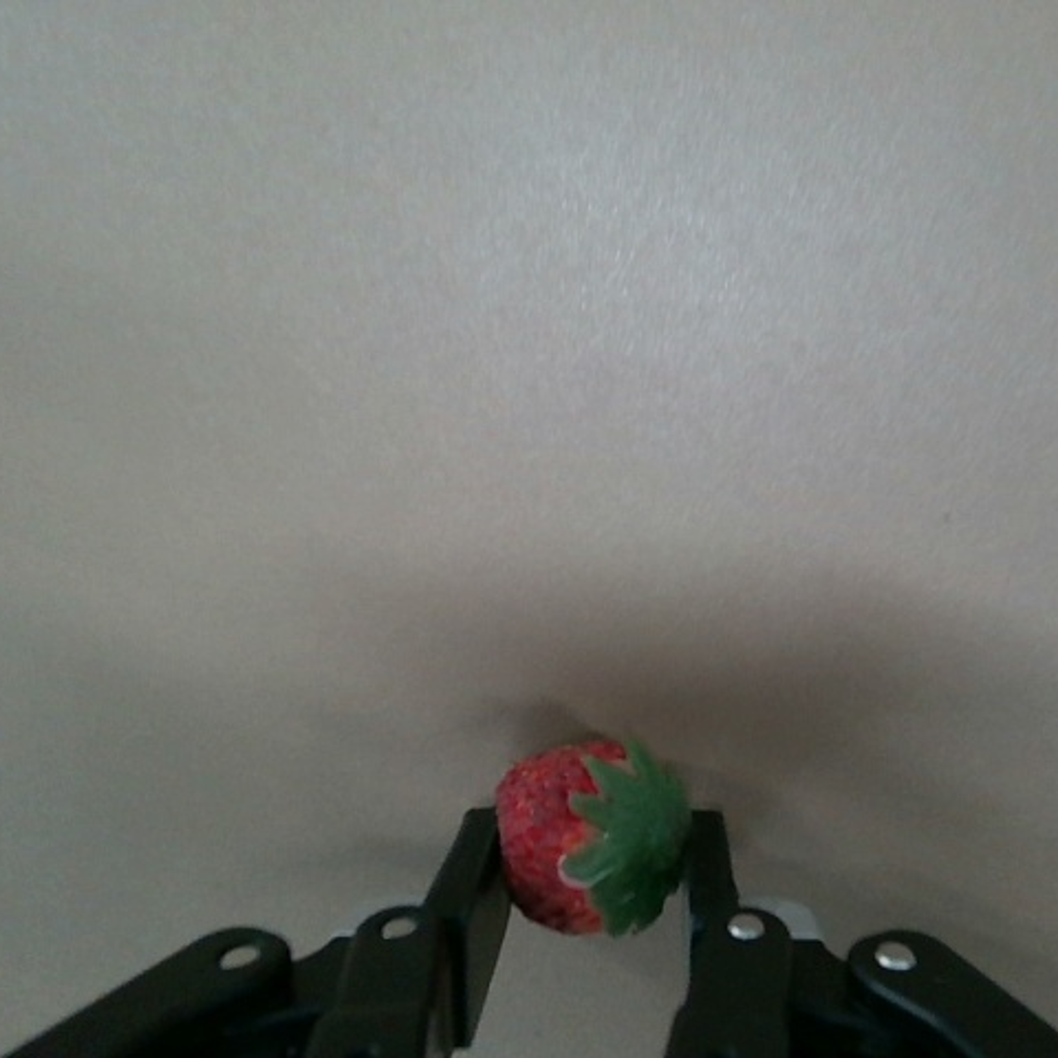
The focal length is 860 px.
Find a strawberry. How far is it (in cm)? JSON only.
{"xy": [591, 814], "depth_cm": 13.6}
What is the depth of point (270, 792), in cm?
16.7
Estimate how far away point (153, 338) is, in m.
0.161
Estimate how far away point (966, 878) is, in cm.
15.7
